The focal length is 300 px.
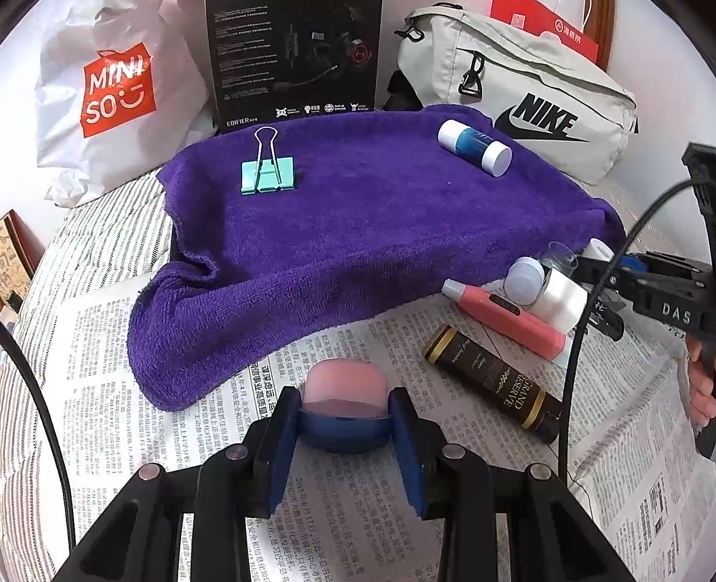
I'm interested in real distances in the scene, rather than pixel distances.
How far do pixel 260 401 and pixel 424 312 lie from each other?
94 millimetres

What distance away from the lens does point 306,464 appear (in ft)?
0.34

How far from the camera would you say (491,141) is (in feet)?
0.81

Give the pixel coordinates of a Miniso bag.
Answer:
(116, 85)

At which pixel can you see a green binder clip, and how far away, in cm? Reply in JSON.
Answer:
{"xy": [267, 176], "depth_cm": 21.3}

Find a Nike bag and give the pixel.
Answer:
(517, 90)

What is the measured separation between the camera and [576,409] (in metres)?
0.12

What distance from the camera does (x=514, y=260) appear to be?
167 millimetres

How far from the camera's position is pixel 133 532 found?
3.4 centimetres

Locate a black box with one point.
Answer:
[296,51]

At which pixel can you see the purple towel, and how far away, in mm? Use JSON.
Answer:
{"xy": [373, 236], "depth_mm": 186}

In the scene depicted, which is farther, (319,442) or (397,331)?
(397,331)

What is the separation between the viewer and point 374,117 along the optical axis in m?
0.27

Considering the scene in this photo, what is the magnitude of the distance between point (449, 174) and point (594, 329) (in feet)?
0.59

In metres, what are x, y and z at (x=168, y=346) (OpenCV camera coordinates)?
(-0.076, 0.021, 0.100)

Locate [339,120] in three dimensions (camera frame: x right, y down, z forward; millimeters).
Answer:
(-17, -171, 263)

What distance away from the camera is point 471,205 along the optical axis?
22.1 centimetres

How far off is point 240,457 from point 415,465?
4.9cm

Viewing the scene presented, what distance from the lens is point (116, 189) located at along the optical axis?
252 mm

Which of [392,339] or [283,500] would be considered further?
[392,339]

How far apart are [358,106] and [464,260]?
0.32 metres

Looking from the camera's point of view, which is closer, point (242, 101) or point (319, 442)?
point (319, 442)

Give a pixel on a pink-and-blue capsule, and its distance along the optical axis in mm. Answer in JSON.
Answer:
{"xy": [344, 388], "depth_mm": 107}
